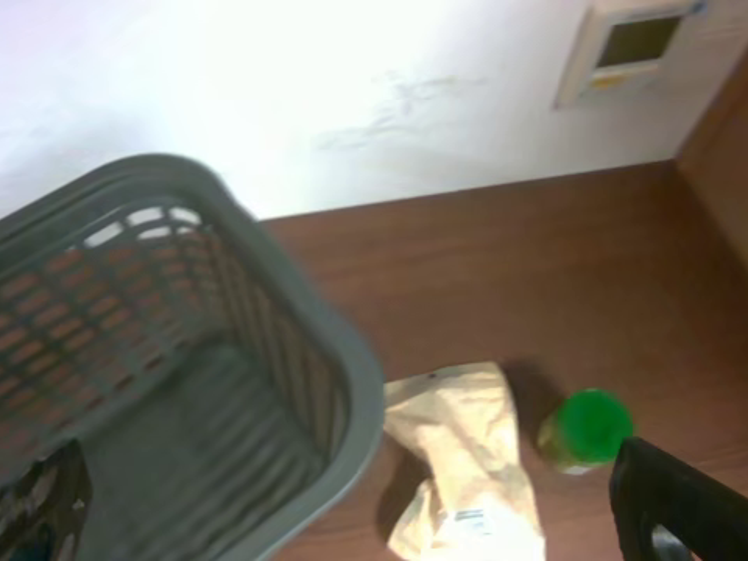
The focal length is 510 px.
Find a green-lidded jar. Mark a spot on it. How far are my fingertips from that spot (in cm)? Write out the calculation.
Where the fingertips would meet: pixel (352, 464), depth ~ 9.5 cm
Green-lidded jar: pixel (585, 429), depth ~ 46.6 cm
Forward = object depth - fingertip depth = 46.6 - 9.5 = 37.1 cm
Right of the fingertips ~ 21.5 cm
Down from the fingertips ~ 10.5 cm
Distance = sqrt(forward**2 + right**2 + down**2) = sqrt(37.1**2 + 21.5**2 + 10.5**2) = 44.1 cm
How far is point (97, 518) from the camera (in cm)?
49.6
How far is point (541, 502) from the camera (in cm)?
51.0
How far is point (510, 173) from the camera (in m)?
0.719
